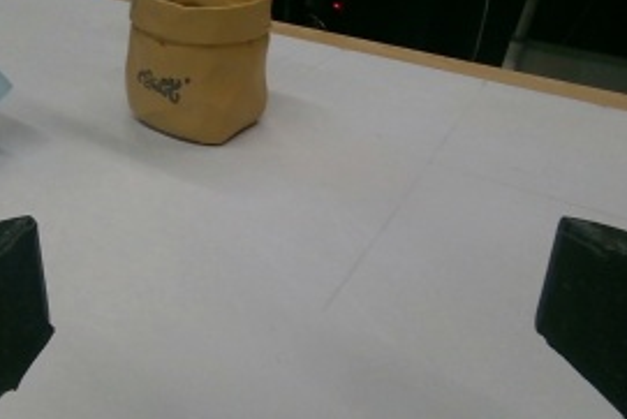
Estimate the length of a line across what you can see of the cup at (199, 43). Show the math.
Actual span ≈ 7.8 cm
Edges: (128, 43), (267, 43)
Apparent span = 267 − 128 = 139 px
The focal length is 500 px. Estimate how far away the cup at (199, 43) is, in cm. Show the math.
Distance from the camera = focal length × actual span ÷ apparent span = 500 × 7.8 ÷ 139 = 28.1 cm
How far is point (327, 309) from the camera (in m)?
0.19
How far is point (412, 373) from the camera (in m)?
0.17
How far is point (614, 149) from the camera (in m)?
0.30
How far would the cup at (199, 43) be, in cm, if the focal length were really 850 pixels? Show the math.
Distance from the camera = focal length × actual span ÷ apparent span = 850 × 7.8 ÷ 139 = 47.7 cm
